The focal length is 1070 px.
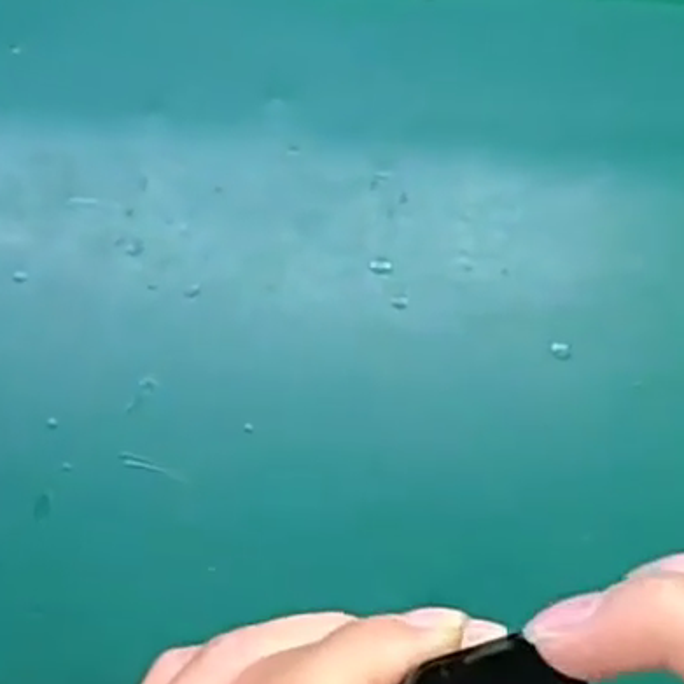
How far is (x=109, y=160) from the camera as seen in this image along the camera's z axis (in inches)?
12.99

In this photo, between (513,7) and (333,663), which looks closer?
(333,663)

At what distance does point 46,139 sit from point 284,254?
8.5 cm

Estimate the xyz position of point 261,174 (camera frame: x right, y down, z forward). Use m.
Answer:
(-0.025, -0.052, 0.327)

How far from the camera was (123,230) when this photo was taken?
12.78 inches

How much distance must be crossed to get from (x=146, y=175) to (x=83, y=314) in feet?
0.155

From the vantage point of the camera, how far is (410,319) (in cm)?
31.8

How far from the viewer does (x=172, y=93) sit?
33.5cm

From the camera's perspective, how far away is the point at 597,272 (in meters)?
0.319

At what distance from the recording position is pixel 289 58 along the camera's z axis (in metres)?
0.337

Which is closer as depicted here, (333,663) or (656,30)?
(333,663)

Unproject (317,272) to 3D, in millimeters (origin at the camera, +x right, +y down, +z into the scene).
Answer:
(-7, -21, 321)

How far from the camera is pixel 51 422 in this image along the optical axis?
313 mm

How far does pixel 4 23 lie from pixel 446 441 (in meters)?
0.197

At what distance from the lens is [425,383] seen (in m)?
0.314

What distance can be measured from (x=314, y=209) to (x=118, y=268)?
0.062 m

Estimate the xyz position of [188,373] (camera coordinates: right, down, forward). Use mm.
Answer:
(-46, 9, 317)

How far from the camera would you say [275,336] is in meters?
0.318

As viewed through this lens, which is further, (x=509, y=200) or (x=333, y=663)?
(x=509, y=200)

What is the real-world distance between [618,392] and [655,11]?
12.7 cm

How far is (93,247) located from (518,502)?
0.146 metres
